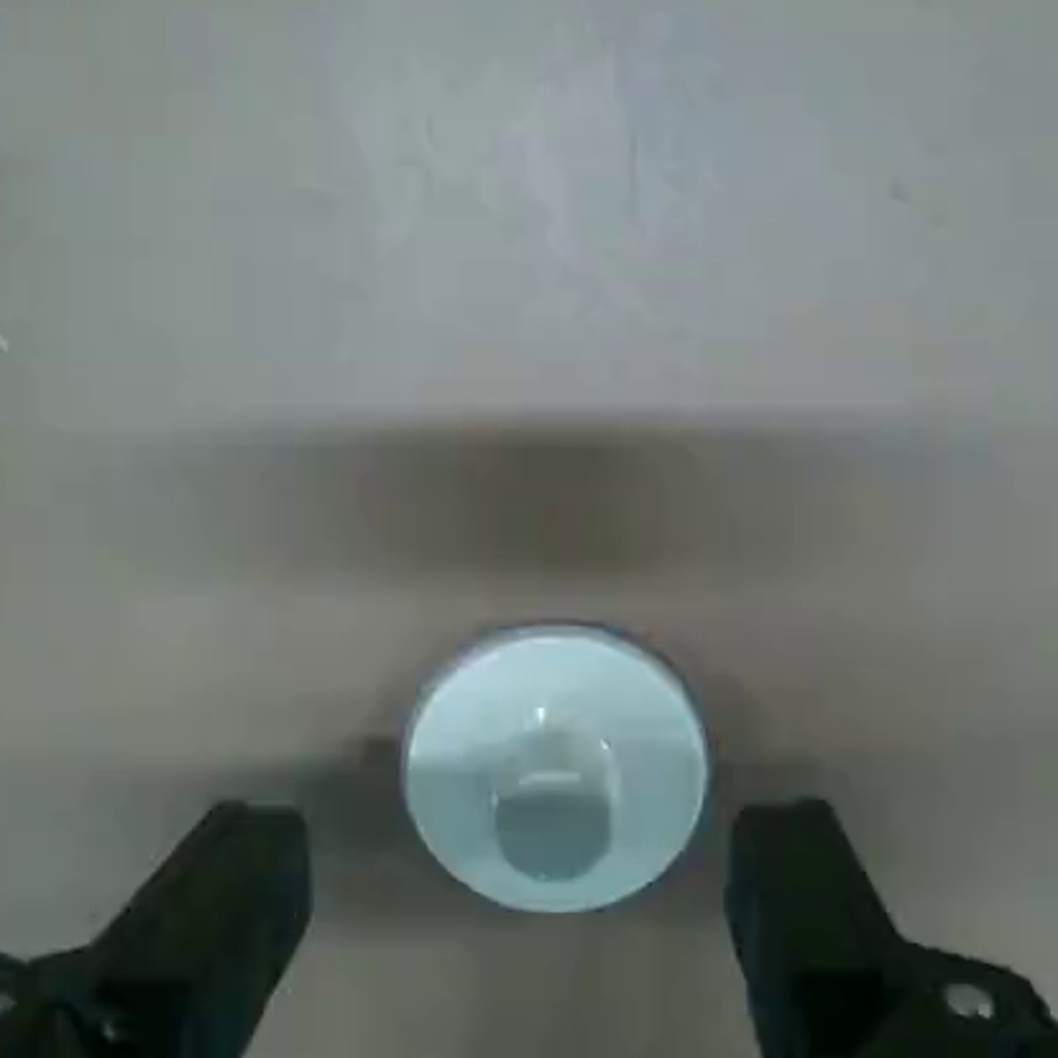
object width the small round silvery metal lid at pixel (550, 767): 6.0 centimeters
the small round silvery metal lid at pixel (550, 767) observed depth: 19.1 centimeters
